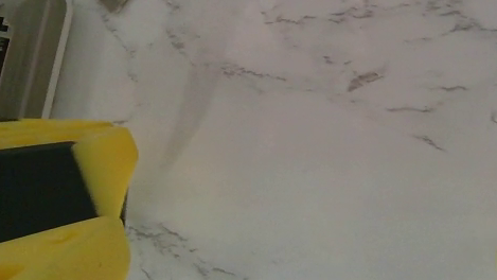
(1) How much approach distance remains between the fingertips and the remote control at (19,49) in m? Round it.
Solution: Only counting the approach direction, the remote control at (19,49) is forward of the fingertip plane by 0.11 metres.
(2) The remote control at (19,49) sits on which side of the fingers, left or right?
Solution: Compared with the jaws, the remote control at (19,49) is off to the left.
